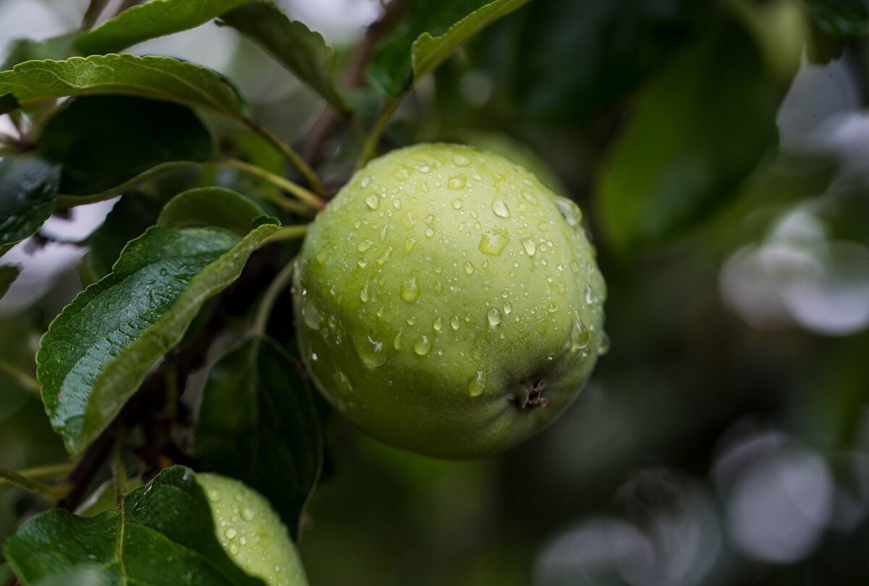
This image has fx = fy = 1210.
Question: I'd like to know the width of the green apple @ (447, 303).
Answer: 0.066 meters

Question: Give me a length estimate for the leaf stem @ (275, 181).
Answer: 0.028 meters

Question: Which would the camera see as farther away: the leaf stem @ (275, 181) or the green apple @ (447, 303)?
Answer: The leaf stem

